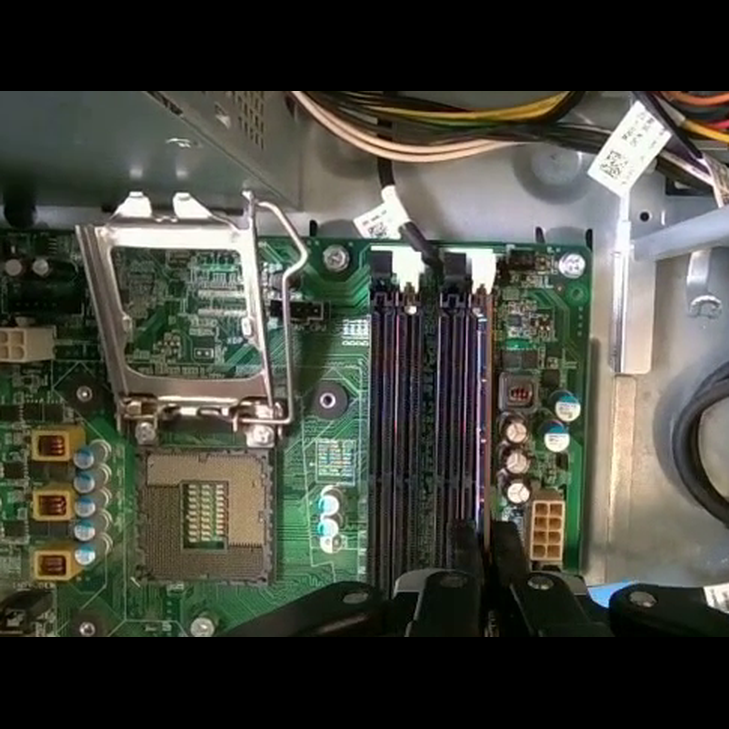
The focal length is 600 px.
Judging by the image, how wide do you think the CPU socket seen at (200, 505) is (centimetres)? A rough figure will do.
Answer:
4 centimetres
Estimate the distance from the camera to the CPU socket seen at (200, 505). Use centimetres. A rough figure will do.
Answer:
18 centimetres
